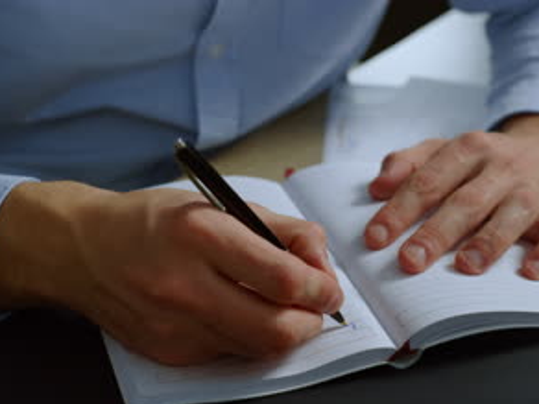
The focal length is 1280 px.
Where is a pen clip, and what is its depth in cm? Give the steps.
Position in the image: (202, 187)
Opposite edges: (176, 157), (226, 211)
Size in pixels = sqrt((226 - 176)^2 + (211 - 157)^2) = 74 px
Physical size ≈ 3.8 cm
Depth = focal length * physical size / size in pixels = 1280 * 3.8 / 74 = 65.7 cm
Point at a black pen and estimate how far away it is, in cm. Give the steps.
Position in the image: (226, 196)
Opposite edges: (176, 141), (346, 323)
Size in pixels = sqrt((346 - 176)^2 + (323 - 141)^2) = 249 px
Physical size ≈ 12.8 cm
Depth = focal length * physical size / size in pixels = 1280 * 12.8 / 249 = 65.8 cm
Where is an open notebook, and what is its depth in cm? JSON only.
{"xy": [366, 308], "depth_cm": 69.3}
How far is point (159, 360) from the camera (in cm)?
65.4
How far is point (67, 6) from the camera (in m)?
0.821
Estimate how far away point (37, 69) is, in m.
0.831
